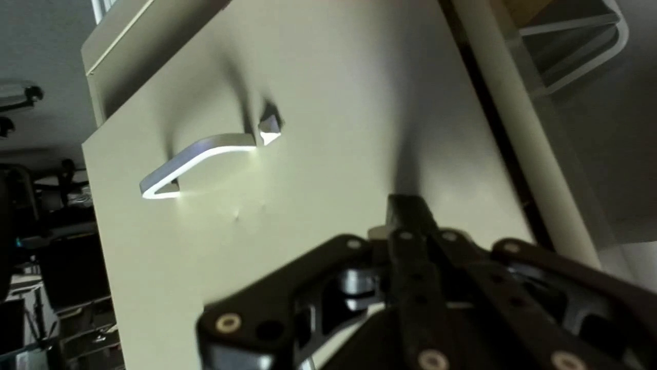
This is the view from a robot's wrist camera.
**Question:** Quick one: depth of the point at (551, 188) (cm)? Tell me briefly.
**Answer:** The distance from the camera to the point at (551, 188) is 16.5cm.

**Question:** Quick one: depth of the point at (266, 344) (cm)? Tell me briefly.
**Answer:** The distance from the camera to the point at (266, 344) is 8.7cm.

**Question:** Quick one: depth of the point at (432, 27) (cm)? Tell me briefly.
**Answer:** The distance from the camera to the point at (432, 27) is 18.0cm.

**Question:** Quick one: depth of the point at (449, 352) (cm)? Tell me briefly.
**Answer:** The distance from the camera to the point at (449, 352) is 7.0cm.

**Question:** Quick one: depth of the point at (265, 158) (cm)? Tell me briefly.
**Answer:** The distance from the camera to the point at (265, 158) is 23.9cm.

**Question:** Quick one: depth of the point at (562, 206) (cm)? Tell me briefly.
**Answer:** The distance from the camera to the point at (562, 206) is 16.3cm.

